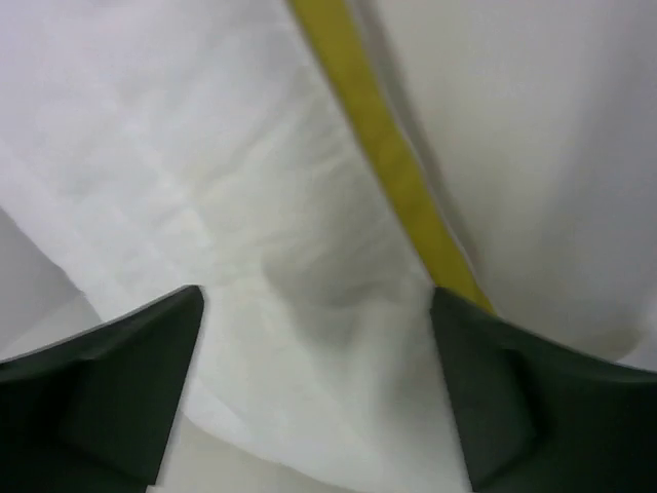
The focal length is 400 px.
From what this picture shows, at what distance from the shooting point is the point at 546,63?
6.08 inches

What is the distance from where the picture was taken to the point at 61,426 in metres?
0.074

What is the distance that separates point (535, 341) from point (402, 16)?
0.475ft

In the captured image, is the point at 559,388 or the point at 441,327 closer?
the point at 559,388

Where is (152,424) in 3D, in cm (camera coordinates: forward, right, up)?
(11.2, -5.0, -4.8)

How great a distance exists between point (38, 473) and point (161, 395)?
0.153ft

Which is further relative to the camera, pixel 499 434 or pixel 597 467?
pixel 499 434

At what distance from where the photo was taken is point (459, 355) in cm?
11.9

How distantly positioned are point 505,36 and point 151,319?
16.4cm

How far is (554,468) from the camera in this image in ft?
0.237

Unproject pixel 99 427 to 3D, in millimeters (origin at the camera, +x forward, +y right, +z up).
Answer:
(86, -50, -38)

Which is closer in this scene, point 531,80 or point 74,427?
point 74,427

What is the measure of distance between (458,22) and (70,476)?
0.191 meters

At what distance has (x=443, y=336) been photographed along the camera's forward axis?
136mm

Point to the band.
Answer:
(380,144)

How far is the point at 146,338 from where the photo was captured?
10.8 cm

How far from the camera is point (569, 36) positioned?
0.476 ft

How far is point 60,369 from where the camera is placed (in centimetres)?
7.6
